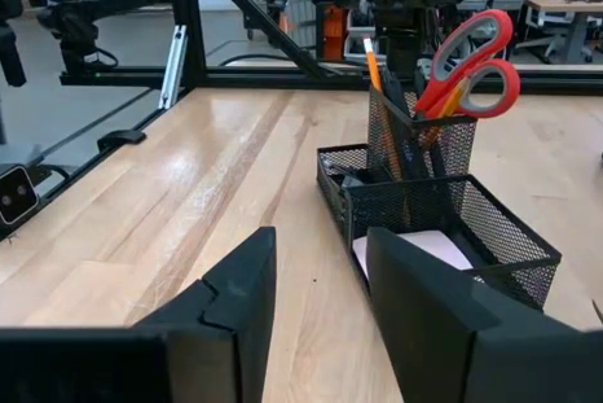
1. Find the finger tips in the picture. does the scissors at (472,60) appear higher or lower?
In the picture, the scissors at (472,60) appears higher than the finger tips.
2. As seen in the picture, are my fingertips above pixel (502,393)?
Yep.
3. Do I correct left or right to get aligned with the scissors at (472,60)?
Right, as far as I can tell.
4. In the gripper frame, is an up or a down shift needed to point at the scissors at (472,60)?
It's up in the gripper's frame.
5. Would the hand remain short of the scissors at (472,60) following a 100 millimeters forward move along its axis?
yep
